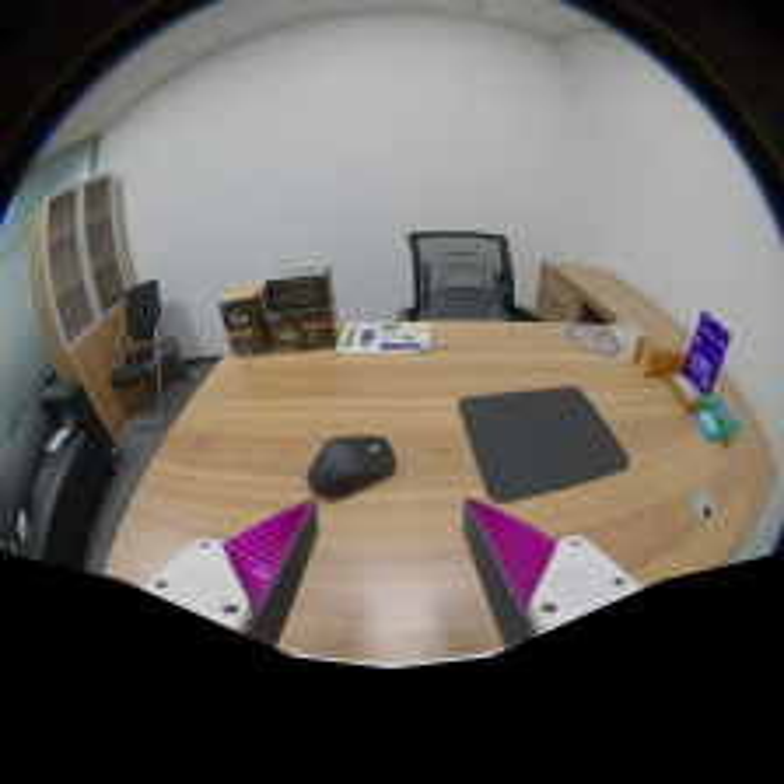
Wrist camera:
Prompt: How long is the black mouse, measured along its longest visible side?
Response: 11.3 cm

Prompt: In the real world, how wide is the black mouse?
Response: 7.0 cm

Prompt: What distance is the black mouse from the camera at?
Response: 35.7 cm

